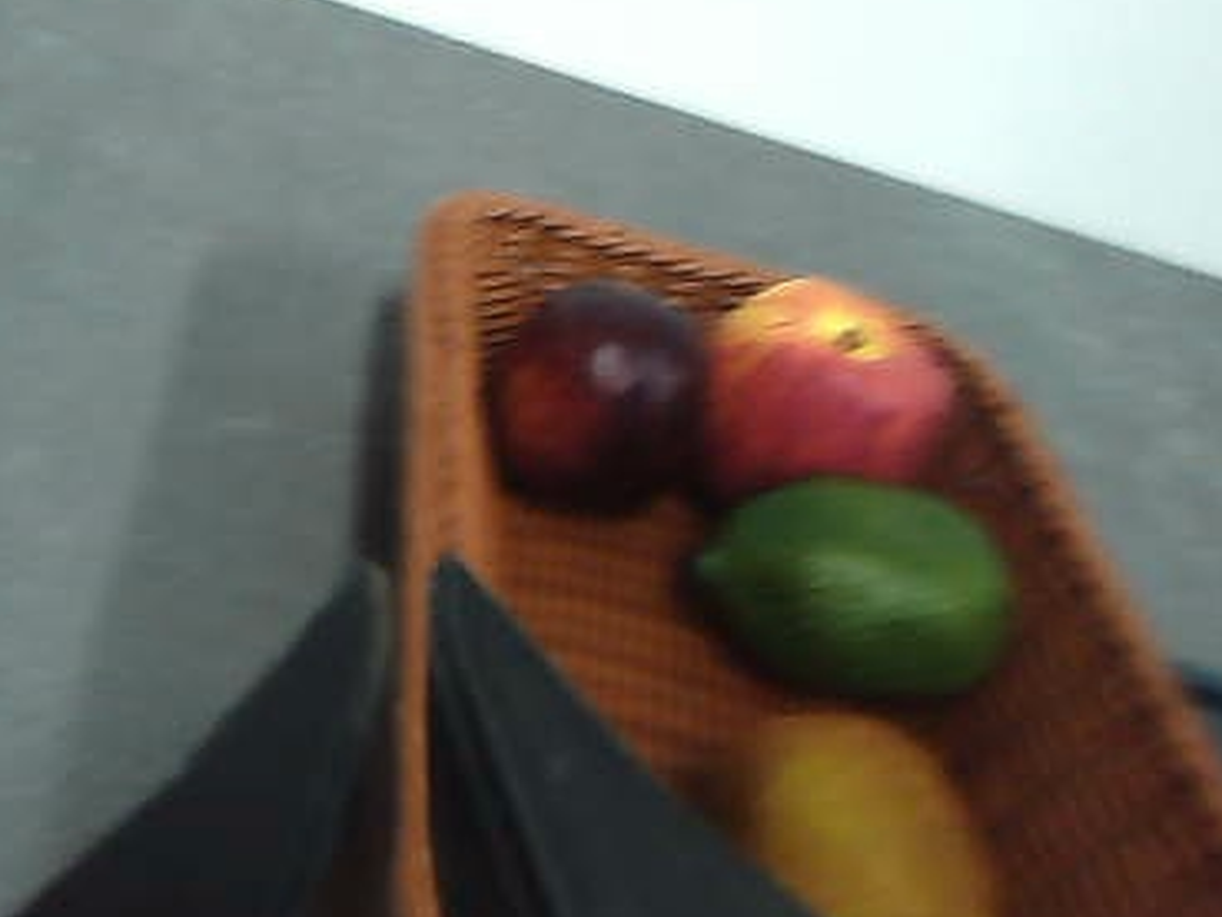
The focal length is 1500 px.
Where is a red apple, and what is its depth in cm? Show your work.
Position in the image: (825, 387)
Opposite edges: (707, 393), (952, 374)
Apparent size = √((952 − 707)² + (393 − 374)²) = 246 px
Actual size ≈ 7.0 cm
Depth = focal length × actual size / apparent size = 1500 × 7.0 / 246 = 42.7 cm
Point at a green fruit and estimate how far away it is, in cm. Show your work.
Position in the image: (861, 586)
Opposite edges: (692, 564), (1010, 617)
Apparent size = √((1010 − 692)² + (617 − 564)²) = 322 px
Actual size ≈ 7.9 cm
Depth = focal length × actual size / apparent size = 1500 × 7.9 / 322 = 36.8 cm
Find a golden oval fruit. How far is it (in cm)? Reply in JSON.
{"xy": [868, 858], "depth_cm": 29.6}
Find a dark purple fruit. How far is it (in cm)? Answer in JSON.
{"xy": [592, 397], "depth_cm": 40.6}
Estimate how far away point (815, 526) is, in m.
0.384
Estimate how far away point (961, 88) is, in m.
0.770
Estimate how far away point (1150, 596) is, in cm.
52.5
